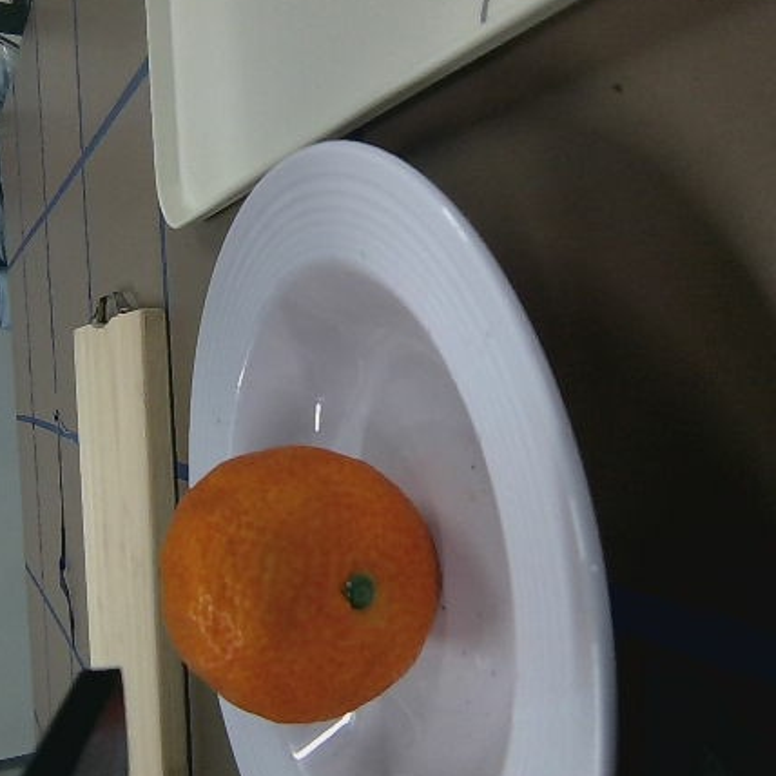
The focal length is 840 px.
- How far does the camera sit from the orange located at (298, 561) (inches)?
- approx. 7.6 inches
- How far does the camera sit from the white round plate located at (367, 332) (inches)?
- approx. 9.3 inches
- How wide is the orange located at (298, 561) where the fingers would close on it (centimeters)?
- approx. 7.1 centimeters
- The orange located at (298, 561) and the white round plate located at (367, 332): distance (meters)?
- approx. 0.072 meters
